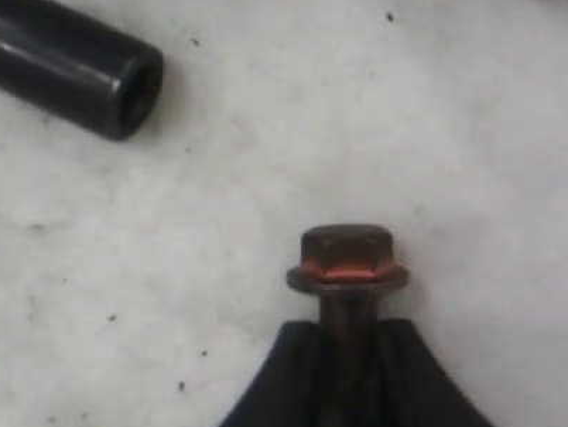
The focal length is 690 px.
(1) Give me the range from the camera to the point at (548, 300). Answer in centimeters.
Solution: That's 12.1 cm.
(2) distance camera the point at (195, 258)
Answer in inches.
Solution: That's 5.1 in.
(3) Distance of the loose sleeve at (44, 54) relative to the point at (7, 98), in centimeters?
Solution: It comes to 2.2 cm.
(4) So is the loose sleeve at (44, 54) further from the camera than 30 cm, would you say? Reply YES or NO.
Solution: NO
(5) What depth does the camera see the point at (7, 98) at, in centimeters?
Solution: The point at (7, 98) sits about 13.3 cm away.
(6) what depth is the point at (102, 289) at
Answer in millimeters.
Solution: Maybe 132 mm.
